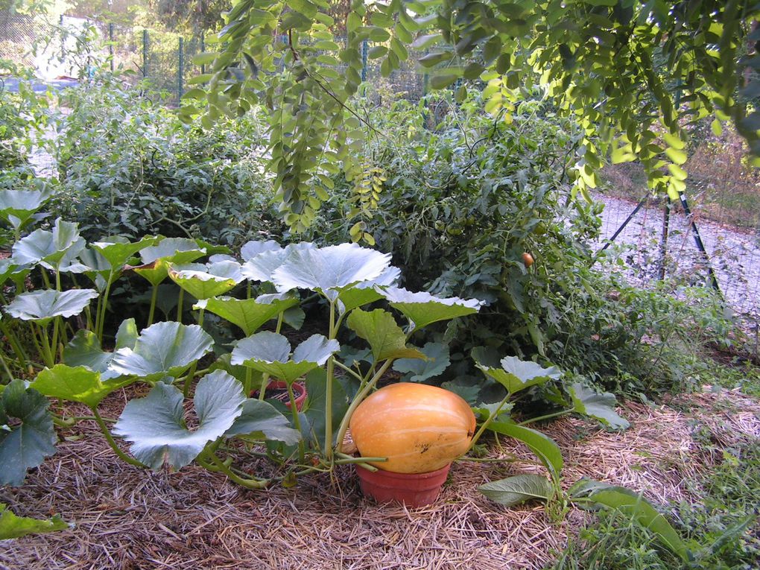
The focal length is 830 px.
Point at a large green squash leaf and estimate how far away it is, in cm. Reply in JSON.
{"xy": [169, 422], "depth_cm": 224.8}
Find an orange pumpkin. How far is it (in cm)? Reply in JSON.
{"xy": [413, 428], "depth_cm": 243.4}
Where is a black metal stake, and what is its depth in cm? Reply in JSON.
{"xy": [699, 242], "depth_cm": 496.6}
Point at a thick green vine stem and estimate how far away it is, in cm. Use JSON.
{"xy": [329, 392], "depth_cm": 257.4}
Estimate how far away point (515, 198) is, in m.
3.239
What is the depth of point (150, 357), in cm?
239.3
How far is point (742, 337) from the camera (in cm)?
459.5
